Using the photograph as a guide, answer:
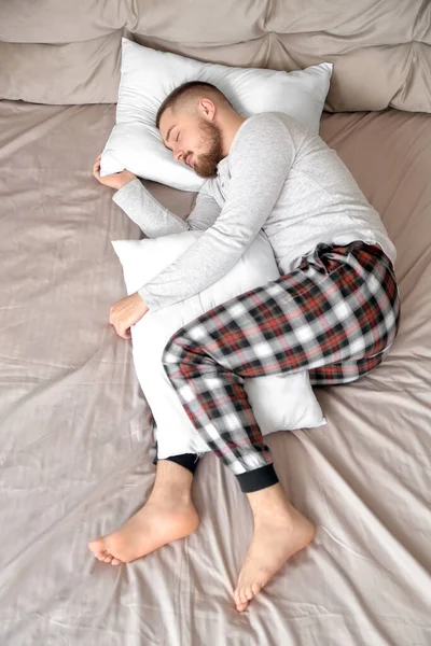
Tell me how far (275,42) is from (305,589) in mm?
1403

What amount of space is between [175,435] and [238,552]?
9.1 inches

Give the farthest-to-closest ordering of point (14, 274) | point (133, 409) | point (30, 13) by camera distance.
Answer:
point (30, 13) > point (14, 274) > point (133, 409)

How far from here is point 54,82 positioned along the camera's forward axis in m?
1.85

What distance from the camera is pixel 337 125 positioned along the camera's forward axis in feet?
5.96

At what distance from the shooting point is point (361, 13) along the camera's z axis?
1702 millimetres

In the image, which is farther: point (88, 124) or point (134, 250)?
point (88, 124)

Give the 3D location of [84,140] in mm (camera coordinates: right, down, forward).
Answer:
(-359, -500, 1797)

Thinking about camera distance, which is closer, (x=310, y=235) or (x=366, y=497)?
(x=366, y=497)

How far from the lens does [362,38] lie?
174 centimetres

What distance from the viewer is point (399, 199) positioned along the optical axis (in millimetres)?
1614

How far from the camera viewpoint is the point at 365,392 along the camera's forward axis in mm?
1257

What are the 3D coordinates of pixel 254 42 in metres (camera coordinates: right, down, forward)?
(0.11, -0.76, 1.78)

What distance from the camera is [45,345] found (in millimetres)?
1350

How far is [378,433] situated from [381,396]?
0.09 m

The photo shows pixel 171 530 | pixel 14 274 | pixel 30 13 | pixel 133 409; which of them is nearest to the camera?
pixel 171 530

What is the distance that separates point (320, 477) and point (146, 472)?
31 centimetres

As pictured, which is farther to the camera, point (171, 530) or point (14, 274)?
point (14, 274)

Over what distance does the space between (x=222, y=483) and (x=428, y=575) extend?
363 mm

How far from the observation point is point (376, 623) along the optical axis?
3.12 feet

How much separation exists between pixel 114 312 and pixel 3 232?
443 mm

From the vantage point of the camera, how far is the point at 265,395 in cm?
119

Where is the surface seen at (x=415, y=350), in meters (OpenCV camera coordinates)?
(0.40, 0.06, 1.32)
